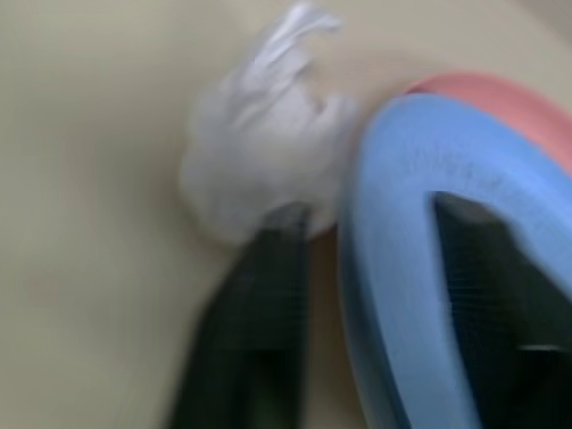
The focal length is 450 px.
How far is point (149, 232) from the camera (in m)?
0.13
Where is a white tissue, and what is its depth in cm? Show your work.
Position in the image: (267, 143)
Edges: (196, 106), (349, 140)
Size in the image = sqrt((349 - 196)^2 + (140 - 106)^2) = 157 px
Actual size: about 4.5 cm
Depth = focal length * actual size / size in the image = 450 * 4.5 / 157 = 12.9 cm
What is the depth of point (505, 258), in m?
0.07
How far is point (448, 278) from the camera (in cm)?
8.5
